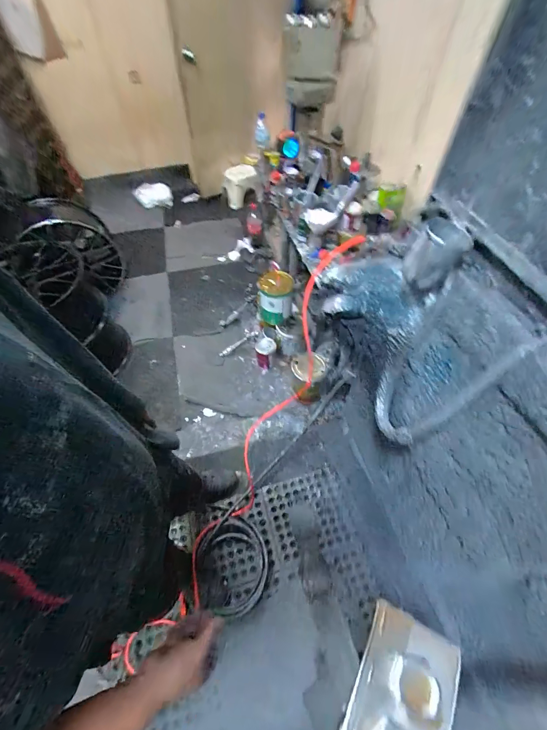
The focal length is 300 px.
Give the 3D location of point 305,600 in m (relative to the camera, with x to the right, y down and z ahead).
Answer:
(0.109, 0.809, 1.049)

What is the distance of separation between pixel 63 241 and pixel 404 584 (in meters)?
2.149

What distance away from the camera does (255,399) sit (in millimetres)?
1520

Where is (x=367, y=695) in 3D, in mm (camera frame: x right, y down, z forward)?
(139, 488, 451)

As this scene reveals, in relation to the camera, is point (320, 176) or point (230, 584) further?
point (320, 176)

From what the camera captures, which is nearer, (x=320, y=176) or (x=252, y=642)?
(x=252, y=642)

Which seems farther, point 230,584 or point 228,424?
point 228,424

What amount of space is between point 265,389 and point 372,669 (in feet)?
3.805

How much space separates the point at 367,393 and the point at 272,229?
4.119ft

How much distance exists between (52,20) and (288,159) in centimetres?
154.1

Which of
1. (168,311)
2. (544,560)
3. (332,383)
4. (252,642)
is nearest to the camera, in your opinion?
(544,560)

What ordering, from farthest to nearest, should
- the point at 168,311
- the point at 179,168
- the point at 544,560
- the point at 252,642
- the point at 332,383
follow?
the point at 179,168 → the point at 168,311 → the point at 332,383 → the point at 252,642 → the point at 544,560

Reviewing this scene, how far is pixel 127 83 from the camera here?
168.7 cm

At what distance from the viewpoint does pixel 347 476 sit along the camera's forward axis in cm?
127.2

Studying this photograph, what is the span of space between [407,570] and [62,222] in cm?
210.9

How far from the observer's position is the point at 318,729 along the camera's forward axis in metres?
0.864

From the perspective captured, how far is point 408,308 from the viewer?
2.272 feet

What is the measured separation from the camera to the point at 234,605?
3.433 ft

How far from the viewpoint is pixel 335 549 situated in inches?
44.81

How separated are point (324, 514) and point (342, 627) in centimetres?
34.1

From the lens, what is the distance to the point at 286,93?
1.357 m

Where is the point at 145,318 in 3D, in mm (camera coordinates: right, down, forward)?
(-753, -273, 1797)

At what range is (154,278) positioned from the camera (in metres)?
1.845
